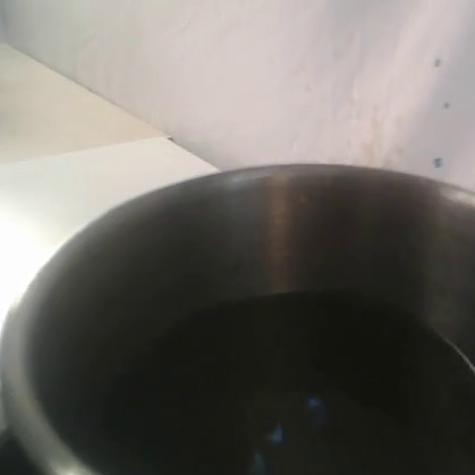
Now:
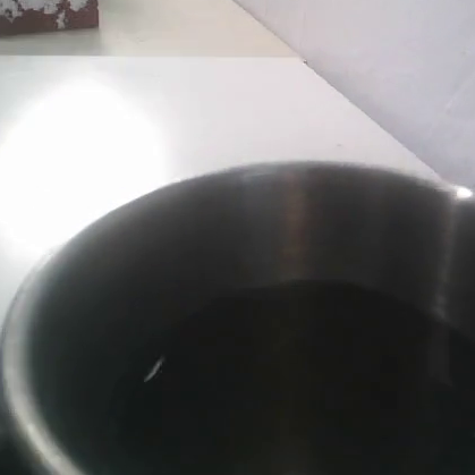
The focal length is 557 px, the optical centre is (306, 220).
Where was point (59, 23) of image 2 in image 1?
out of view
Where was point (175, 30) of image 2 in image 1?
[37, 132]
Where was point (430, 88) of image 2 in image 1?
[275, 141]
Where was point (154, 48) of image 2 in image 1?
[15, 154]
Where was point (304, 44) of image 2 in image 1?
[165, 122]
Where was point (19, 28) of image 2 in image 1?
out of view
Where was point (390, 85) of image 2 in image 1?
[243, 145]
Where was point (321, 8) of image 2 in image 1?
[172, 87]
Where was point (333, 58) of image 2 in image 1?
[192, 130]
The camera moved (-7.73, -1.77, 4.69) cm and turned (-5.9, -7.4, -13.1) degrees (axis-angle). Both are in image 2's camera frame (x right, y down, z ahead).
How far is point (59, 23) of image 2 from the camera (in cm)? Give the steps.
Match in image 1: out of view, so can't triangulate
Depth ≈ 118.9 cm
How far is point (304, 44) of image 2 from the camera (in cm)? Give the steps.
Match in image 1: (165, 122)
Lens distortion: small
With the camera's turn undone = (165, 122) rotated by (5.9, 7.4, 13.1) degrees = (269, 43)
Shift in x = 269 - 304 = -35 px
Pixels from centre = 269 - 306 = -37 px
Depth = (focal length × move right - pixels from centre × move ahead) / shift = (557 × (-7.73) - (-37) × 4.69) / (-35) = (-4305.61 - (-173.53)) / (-35) = -4132.08 / (-35) = 118.1 cm
